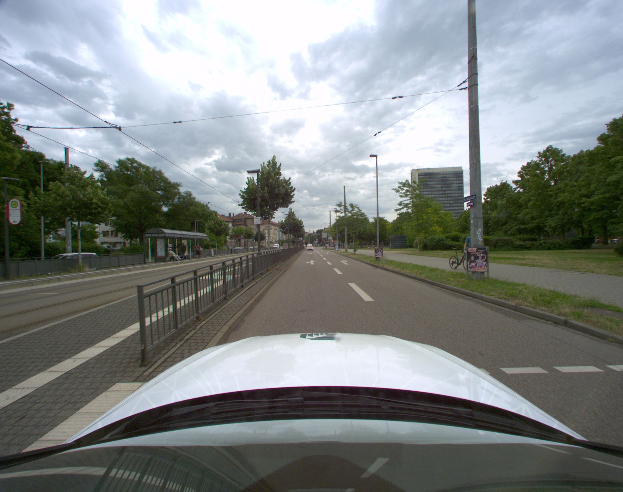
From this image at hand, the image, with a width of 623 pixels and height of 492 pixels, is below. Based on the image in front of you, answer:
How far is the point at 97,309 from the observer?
5.08 metres

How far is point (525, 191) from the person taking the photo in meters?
37.9

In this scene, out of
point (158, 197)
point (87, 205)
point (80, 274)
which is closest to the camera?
point (80, 274)

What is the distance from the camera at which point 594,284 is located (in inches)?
264

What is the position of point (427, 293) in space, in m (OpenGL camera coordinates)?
(3.40, -1.47, -7.13)

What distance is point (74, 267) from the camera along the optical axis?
44.9 feet

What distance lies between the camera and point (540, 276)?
328 inches

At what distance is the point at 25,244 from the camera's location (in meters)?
18.2

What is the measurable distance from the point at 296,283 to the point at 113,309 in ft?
17.6

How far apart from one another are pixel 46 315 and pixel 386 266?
46.4ft

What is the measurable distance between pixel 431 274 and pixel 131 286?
12591mm

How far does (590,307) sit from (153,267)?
2086 cm

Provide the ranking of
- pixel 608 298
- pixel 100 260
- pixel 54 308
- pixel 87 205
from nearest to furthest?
pixel 608 298 < pixel 54 308 < pixel 87 205 < pixel 100 260

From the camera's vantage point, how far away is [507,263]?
12428mm

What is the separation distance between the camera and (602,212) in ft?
68.6

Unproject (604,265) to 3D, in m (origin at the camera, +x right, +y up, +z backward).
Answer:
(12.50, -0.88, -10.09)

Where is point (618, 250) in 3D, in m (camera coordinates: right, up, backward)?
(17.90, -0.33, -13.81)

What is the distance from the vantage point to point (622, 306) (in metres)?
4.70

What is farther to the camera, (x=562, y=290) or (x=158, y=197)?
(x=158, y=197)

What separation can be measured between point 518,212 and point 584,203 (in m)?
23.1

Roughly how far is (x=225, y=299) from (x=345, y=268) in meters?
10.0

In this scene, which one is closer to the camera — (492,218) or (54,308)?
(54,308)

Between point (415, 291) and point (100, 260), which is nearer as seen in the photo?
point (415, 291)
